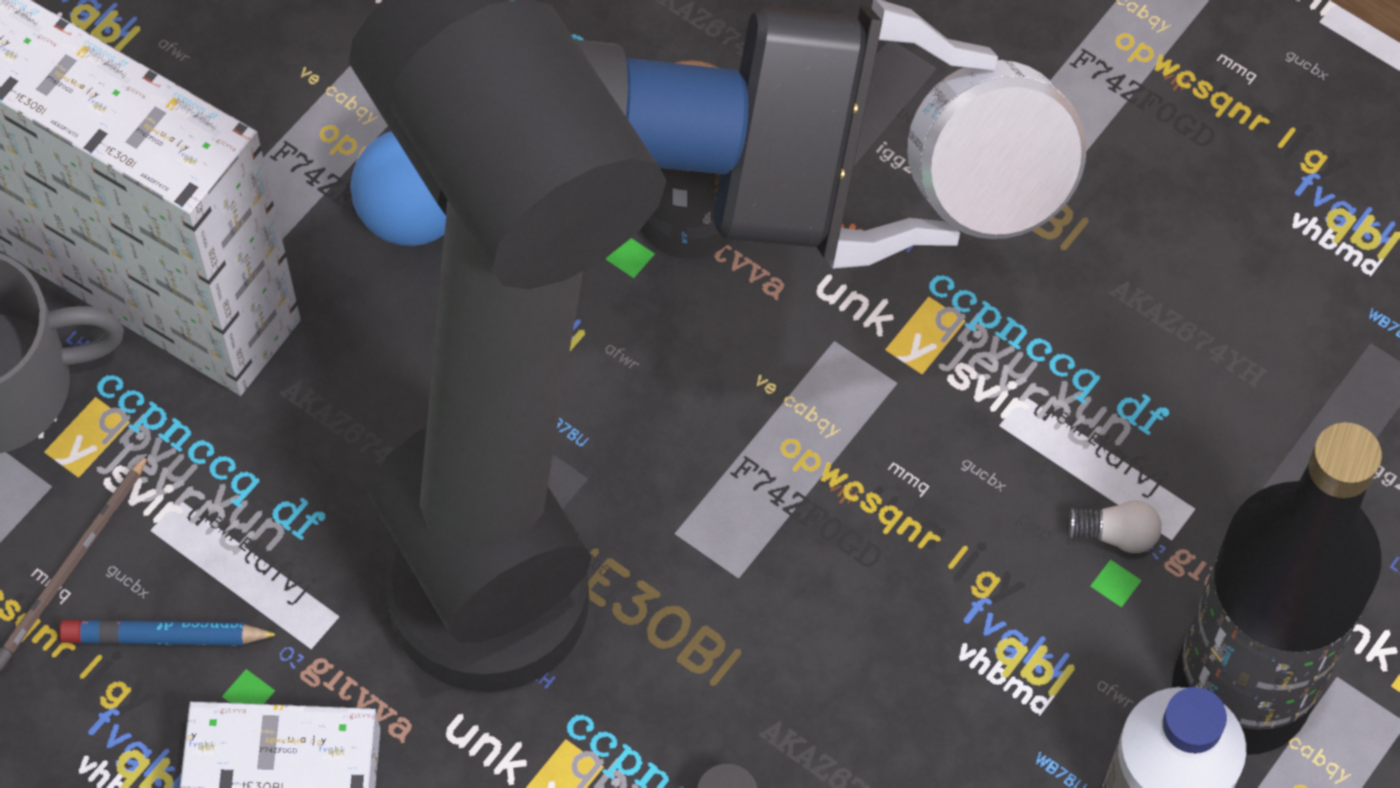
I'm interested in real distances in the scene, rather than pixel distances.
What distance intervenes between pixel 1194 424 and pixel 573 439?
13.71 inches

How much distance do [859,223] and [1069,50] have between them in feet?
0.570

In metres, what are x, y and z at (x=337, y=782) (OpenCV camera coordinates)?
(-0.188, 0.202, 1.654)

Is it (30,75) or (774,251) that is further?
(774,251)

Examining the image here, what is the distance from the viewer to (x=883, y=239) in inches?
62.43

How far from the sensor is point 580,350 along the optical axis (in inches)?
70.93

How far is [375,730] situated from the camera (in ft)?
5.503

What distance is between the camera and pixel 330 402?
1.786 metres

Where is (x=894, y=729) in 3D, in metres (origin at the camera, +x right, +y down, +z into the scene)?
(0.104, 0.180, 1.703)

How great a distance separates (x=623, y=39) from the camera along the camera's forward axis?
6.210 feet

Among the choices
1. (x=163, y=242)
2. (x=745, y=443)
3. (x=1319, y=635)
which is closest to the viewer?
(x=1319, y=635)

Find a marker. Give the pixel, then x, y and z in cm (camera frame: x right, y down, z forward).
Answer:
(159, 632), at (-29.1, 12.8, 171.2)

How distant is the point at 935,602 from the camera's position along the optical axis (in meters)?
1.735

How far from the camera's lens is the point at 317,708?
5.484 ft

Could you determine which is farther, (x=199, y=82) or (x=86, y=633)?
(x=199, y=82)

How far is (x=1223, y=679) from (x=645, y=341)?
1.280 ft

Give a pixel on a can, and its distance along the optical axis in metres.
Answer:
[996, 150], 1.568 metres

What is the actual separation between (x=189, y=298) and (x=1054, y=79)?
1.748 ft

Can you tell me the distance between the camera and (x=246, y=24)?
6.220ft
